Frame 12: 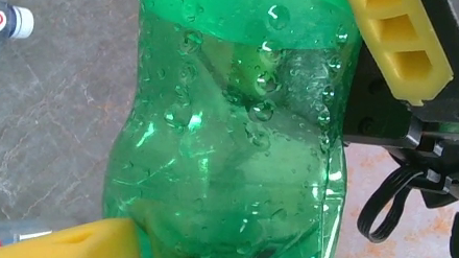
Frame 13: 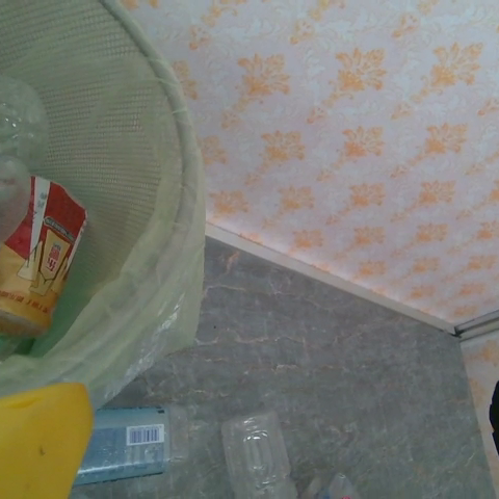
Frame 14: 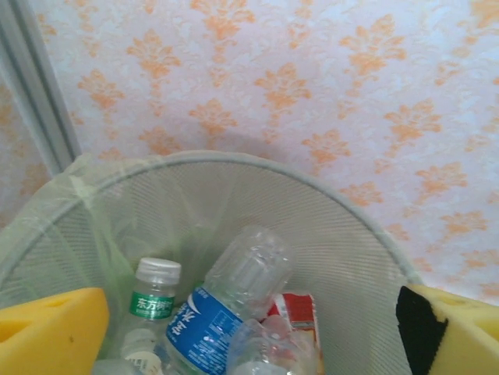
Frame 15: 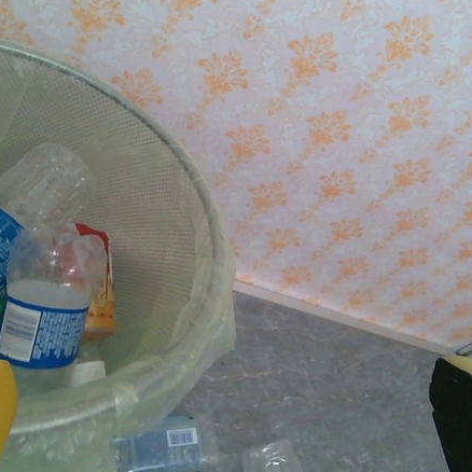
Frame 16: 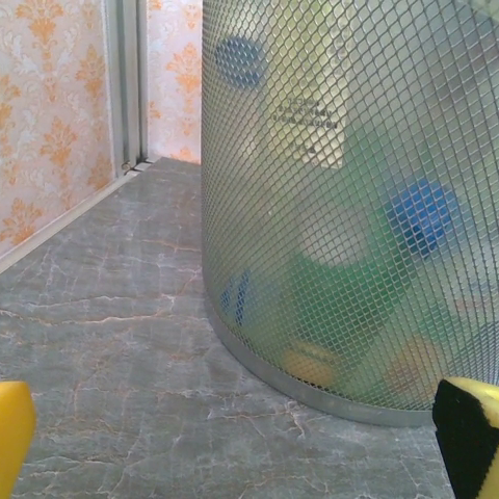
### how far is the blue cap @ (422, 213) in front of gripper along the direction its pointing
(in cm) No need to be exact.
6

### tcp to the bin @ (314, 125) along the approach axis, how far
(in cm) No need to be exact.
7

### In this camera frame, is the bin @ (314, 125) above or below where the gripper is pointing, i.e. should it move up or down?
up

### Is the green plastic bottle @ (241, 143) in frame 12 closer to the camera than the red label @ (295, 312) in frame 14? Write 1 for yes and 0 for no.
1

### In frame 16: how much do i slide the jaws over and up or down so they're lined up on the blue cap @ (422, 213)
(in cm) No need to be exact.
right: 6, then up: 2

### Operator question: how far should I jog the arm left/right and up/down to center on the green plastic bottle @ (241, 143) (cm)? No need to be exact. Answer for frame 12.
left: 1, then up: 2

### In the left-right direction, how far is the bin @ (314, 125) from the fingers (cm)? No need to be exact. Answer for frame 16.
right: 3

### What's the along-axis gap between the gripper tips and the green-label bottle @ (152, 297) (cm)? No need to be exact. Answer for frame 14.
13

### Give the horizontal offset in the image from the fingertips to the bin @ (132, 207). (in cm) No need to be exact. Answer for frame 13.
left: 9

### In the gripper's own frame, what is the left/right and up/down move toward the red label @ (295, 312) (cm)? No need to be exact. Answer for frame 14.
right: 4, then down: 15

